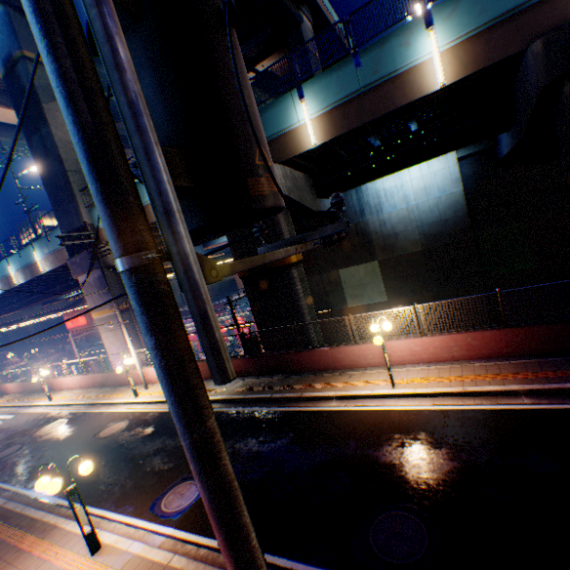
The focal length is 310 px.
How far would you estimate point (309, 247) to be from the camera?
333 centimetres

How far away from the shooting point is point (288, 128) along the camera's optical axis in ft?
46.2

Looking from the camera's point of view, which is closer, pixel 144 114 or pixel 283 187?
pixel 144 114

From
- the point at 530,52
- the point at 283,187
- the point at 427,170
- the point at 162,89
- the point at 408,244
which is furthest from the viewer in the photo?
the point at 408,244

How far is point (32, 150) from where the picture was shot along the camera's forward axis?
21.9 meters

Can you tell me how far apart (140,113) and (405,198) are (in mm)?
21443

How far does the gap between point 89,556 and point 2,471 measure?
33.3 feet

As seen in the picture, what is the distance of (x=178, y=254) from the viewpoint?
5.22 ft

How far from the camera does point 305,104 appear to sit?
13.5m

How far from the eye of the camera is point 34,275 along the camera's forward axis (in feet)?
88.5

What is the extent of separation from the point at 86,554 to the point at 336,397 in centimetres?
781

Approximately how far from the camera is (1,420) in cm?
2189

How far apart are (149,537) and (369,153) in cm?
1680

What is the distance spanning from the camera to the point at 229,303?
57.6ft

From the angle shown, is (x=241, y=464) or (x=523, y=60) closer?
(x=241, y=464)

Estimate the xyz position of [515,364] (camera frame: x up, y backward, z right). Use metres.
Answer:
(-2.47, -9.51, 7.18)

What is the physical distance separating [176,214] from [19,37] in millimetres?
28719

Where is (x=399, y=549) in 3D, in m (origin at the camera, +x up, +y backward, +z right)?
(-4.63, -5.32, 2.02)

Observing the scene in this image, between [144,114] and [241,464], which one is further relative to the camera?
[241,464]

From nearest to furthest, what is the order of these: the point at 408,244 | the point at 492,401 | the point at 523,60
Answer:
1. the point at 492,401
2. the point at 523,60
3. the point at 408,244

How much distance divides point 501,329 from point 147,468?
490 inches

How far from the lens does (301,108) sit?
1362 centimetres

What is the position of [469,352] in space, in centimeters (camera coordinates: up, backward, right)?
(-232, -1049, 632)
